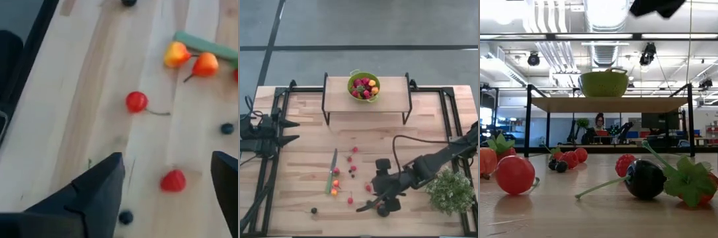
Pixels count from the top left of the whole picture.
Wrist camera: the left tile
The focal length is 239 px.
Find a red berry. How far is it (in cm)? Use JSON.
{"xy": [173, 180], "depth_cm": 25.0}
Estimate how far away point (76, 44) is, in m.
0.317
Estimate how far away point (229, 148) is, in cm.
27.9
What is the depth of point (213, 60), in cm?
28.9
